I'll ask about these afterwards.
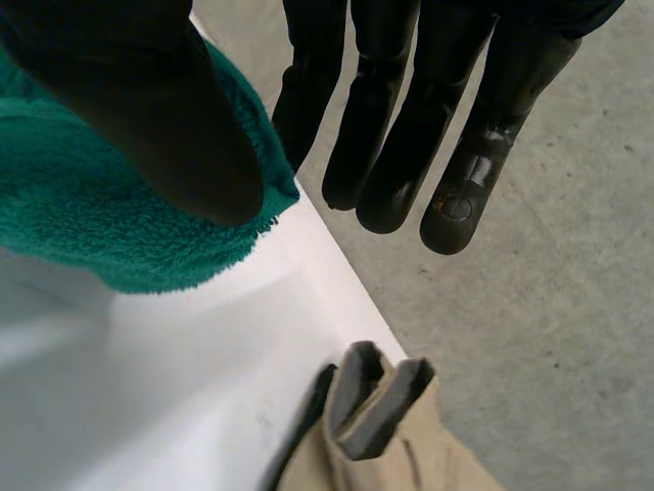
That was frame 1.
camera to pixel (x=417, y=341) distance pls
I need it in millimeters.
Roughly 713 mm
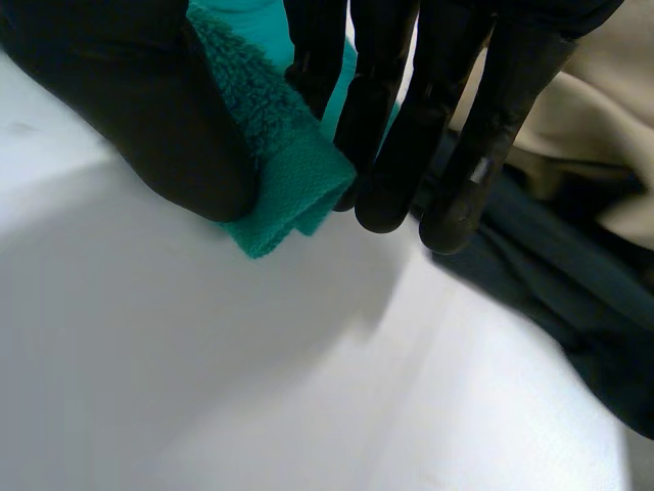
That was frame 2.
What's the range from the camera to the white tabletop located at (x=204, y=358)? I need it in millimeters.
Roughly 114 mm
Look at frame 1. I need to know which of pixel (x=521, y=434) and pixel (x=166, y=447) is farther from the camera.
Pixel (x=521, y=434)
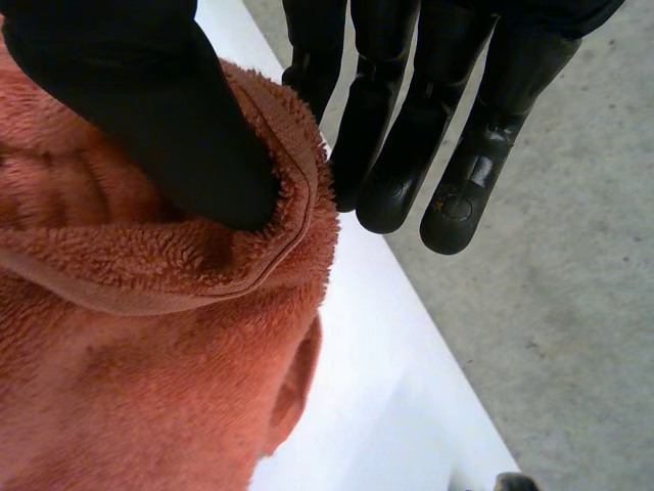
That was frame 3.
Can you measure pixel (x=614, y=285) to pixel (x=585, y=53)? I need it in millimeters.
Roughly 302 mm
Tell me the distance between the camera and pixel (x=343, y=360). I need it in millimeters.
Roughly 331 mm
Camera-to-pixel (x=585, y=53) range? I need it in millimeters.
Roughly 510 mm
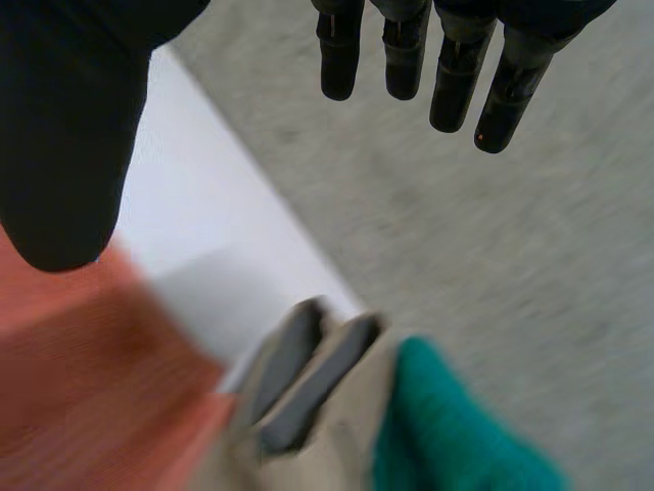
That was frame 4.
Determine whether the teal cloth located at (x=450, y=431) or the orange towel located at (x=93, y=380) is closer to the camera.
The teal cloth
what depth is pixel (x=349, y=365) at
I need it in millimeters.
Roughly 272 mm
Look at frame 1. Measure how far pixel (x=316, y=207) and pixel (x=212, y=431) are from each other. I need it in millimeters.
Roughly 477 mm
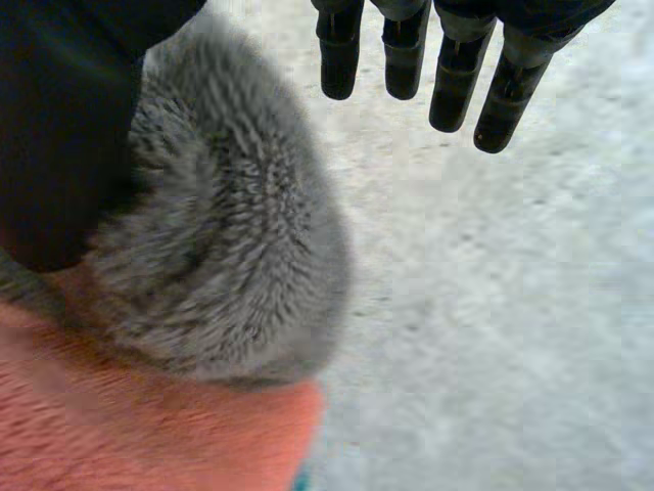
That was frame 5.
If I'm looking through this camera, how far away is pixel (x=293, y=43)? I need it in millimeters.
Roughly 593 mm
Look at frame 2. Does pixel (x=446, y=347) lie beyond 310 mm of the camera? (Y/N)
N
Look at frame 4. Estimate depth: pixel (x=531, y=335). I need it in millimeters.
Roughly 587 mm
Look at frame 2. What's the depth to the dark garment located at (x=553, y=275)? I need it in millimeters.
Roughly 183 mm
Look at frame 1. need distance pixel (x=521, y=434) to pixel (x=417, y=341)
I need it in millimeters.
Roughly 227 mm
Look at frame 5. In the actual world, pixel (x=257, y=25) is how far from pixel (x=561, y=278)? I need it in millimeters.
Roughly 563 mm
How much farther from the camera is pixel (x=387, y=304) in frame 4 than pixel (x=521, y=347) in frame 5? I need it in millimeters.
111 mm
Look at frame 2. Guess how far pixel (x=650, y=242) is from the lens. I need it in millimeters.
Roughly 156 mm
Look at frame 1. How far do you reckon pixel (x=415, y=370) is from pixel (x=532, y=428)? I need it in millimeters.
Roughly 418 mm
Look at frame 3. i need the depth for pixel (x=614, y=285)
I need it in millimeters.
Roughly 520 mm
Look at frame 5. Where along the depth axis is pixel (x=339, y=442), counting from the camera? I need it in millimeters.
Roughly 529 mm
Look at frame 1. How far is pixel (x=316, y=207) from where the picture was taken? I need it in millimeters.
Roughly 738 mm
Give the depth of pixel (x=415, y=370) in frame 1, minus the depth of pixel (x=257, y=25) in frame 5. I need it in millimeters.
-211 mm
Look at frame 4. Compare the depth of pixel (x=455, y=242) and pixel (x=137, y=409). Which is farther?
Pixel (x=455, y=242)
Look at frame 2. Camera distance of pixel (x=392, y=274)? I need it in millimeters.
Roughly 171 mm
